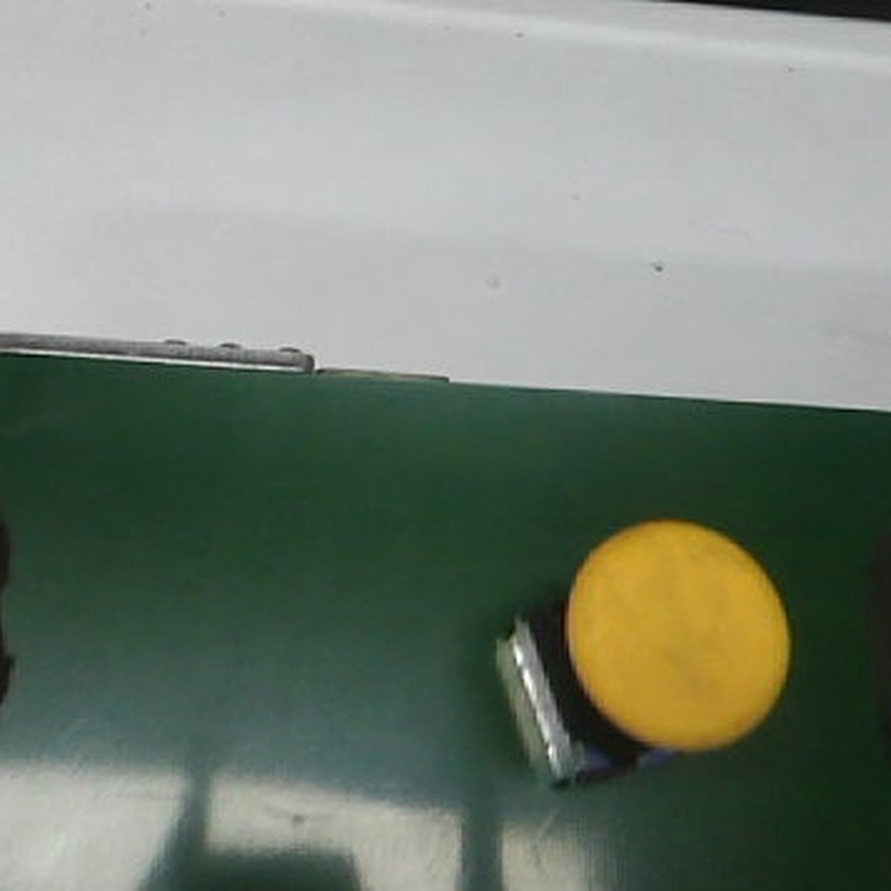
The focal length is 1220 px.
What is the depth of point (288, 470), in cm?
28.0
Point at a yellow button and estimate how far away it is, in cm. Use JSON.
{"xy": [675, 610], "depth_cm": 23.0}
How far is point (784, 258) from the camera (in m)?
0.40
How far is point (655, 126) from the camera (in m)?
0.41
